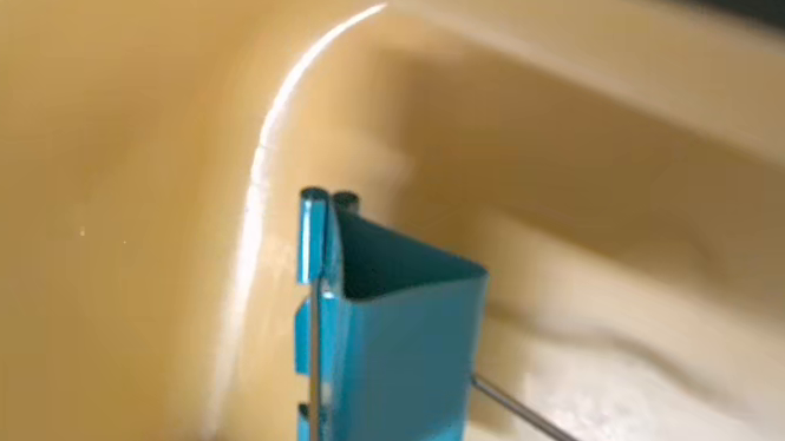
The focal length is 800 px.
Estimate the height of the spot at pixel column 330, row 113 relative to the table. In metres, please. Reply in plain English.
Its height is 0.000 metres.
